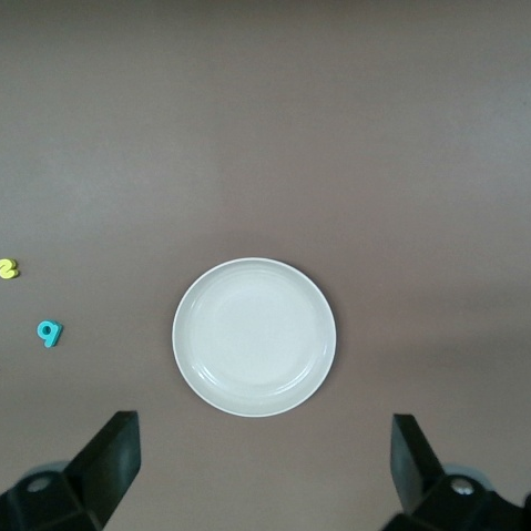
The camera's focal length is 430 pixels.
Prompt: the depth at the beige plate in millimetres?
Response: approximately 540 mm

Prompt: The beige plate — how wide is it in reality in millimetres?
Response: approximately 200 mm

